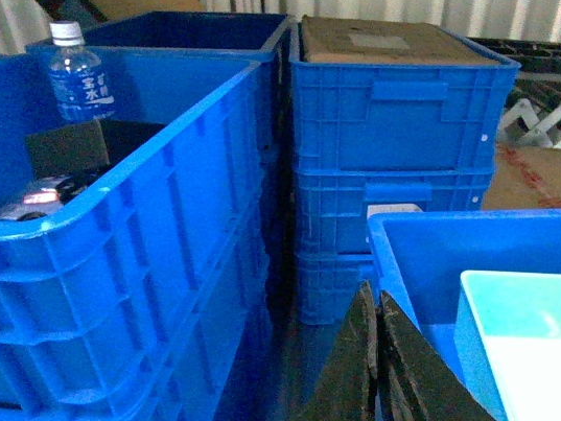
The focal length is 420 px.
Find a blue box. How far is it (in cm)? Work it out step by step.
Location: (364, 117)
Opposite edges: (293, 98), (501, 109)
Size in pixels = sqrt((501 - 293)**2 + (109 - 98)**2) = 208 px
Physical size ~ 30.1 cm
Depth = focal length * physical size / size in pixels = 420 * 30.1 / 208 = 60.8 cm
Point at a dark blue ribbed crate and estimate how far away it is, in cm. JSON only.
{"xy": [97, 281], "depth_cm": 24.8}
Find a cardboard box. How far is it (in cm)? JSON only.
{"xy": [536, 178], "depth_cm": 94.7}
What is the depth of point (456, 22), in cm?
158.0
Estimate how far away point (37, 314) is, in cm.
23.6
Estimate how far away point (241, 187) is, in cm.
52.8
